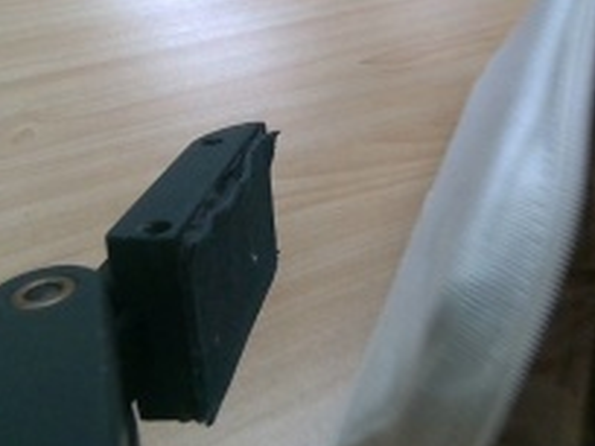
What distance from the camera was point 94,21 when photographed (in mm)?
344

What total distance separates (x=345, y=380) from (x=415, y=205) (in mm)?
83

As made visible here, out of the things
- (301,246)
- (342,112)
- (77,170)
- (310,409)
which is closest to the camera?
(310,409)

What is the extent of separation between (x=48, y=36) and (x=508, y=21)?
0.806 ft

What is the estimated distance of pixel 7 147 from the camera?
0.283 meters

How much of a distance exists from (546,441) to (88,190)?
0.192 metres

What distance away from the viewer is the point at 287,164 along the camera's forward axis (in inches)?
10.83

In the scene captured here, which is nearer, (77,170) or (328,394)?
(328,394)

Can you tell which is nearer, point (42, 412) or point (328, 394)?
point (42, 412)

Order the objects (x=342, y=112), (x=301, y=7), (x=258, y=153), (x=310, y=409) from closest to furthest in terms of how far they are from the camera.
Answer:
(x=258, y=153)
(x=310, y=409)
(x=342, y=112)
(x=301, y=7)

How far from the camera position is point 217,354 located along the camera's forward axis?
0.087m

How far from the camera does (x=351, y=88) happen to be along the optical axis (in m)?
0.309

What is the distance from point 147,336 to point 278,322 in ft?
0.477

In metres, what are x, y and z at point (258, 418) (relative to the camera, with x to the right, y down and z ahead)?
(-0.011, 0.059, 0.204)

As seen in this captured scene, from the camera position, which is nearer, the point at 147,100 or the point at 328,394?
the point at 328,394

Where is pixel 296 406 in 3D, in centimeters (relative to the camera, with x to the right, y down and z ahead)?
(0.1, 5.7, 20.5)

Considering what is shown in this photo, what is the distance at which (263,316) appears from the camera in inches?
8.94

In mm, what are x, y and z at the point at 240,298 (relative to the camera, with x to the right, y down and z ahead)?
(-8, 11, 96)

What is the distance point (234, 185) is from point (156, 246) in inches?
0.77

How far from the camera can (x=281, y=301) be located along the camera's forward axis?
0.231 m

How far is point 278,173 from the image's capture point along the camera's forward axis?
0.272 meters

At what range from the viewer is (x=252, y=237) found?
100mm

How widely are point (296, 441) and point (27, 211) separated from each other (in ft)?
0.448
